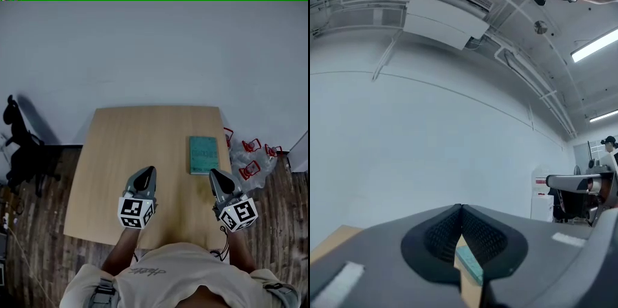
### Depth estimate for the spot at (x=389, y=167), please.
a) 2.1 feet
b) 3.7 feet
a)

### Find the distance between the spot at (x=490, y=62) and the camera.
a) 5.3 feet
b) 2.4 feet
a)

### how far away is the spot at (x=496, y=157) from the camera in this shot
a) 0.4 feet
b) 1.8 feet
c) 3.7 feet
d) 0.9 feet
c)

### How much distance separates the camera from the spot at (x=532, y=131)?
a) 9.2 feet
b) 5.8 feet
b)

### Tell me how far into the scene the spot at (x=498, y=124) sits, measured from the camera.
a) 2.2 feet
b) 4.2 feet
b)

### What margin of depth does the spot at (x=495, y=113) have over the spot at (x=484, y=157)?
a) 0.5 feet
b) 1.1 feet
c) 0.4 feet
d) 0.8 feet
d)

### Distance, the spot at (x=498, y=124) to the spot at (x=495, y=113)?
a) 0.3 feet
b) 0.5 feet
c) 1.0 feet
b)

